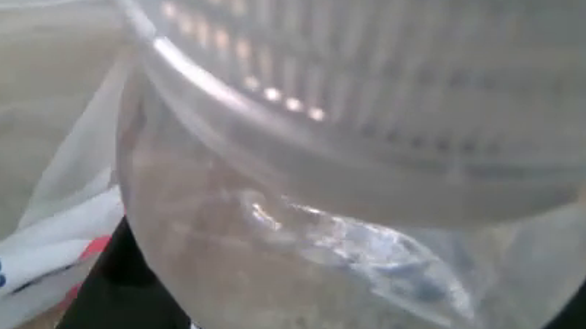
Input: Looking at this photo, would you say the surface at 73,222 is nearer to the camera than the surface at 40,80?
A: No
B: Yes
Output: B
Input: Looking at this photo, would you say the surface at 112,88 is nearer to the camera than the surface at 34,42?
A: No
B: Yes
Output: A
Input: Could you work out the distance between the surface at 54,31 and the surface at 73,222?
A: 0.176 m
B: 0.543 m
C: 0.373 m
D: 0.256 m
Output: A
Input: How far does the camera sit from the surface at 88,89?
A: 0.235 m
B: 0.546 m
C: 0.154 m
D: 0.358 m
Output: D
